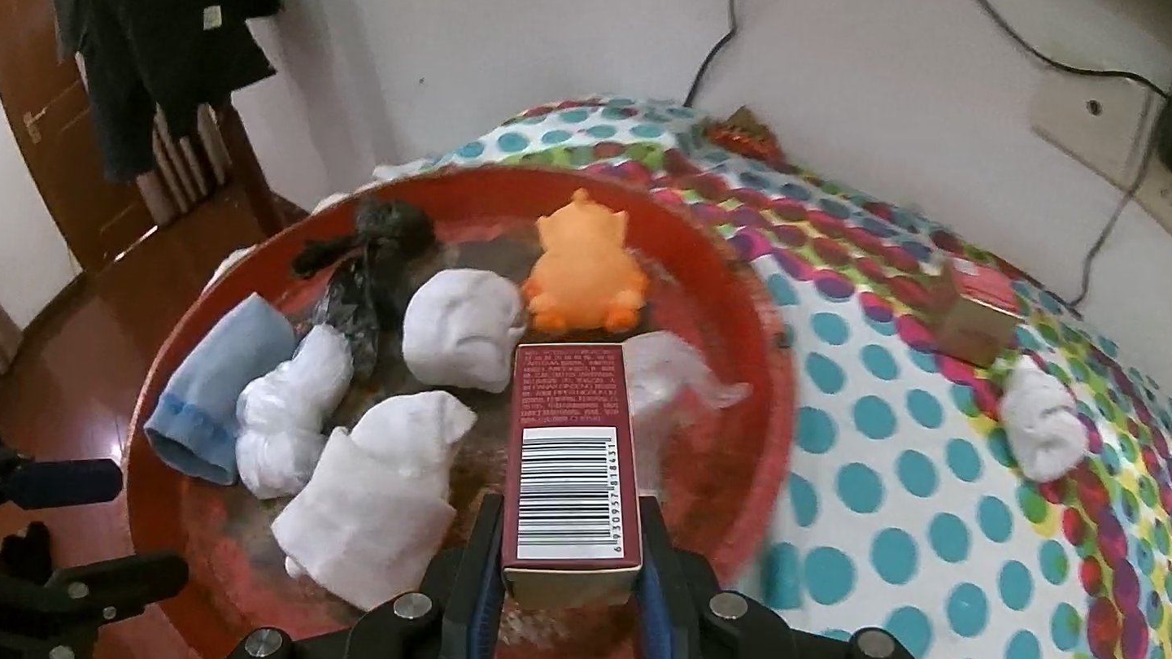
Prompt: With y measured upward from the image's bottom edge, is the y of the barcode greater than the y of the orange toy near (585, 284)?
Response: No.

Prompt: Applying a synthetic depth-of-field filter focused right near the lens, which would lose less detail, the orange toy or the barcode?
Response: The barcode.

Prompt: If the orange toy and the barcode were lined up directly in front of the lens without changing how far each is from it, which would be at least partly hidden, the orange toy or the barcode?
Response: The orange toy.

